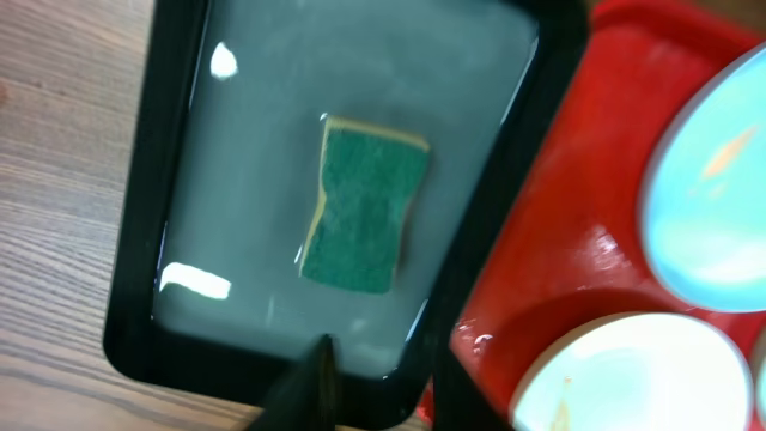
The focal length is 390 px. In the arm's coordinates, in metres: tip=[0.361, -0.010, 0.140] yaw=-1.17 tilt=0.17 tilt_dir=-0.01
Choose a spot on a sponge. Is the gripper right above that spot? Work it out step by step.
Sponge: at (374, 165)
Where the gripper would land: (367, 213)
Gap right in the picture ~ 0.004 m
Gap up in the picture ~ 0.025 m
Picture right, in the arm's axes = (cos(yaw), sin(yaw)) = (cos(-1.17), sin(-1.17)) = (0.390, -0.921)
Picture up, in the arm's axes = (-sin(yaw), cos(yaw)) = (0.921, 0.390)
Move = gap right * picture right + gap up * picture up = 0.004 * (0.390, -0.921) + 0.025 * (0.921, 0.390) = (0.025, 0.006) m
Goal = tip + move = (0.361, -0.010) + (0.025, 0.006) = (0.386, -0.004) m
Length of the move = sqrt(0.025**2 + 0.006**2) = 0.026 m
Lined up (within 0.02 m)? 0.026 >= 0.02, so no
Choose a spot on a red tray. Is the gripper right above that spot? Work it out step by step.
Red tray: at (567, 275)
Where the gripper would land: (367, 213)
Gap right in the picture ~ 0.137 m
Gap up in the picture ~ -0.055 m
Picture right, in the arm's axes = (cos(yaw), sin(yaw)) = (cos(-1.17), sin(-1.17)) = (0.390, -0.921)
Picture up, in the arm's axes = (-sin(yaw), cos(yaw)) = (0.921, 0.390)
Move = gap right * picture right + gap up * picture up = 0.137 * (0.390, -0.921) + (-0.055) * (0.921, 0.390) = (0.003, -0.148) m
Goal = tip + move = (0.361, -0.010) + (0.003, -0.148) = (0.364, -0.158) m
Length of the move = sqrt(0.003**2 + (-0.148)**2) = 0.148 m
Lined up (within 0.02 m)? 0.148 >= 0.02, so no
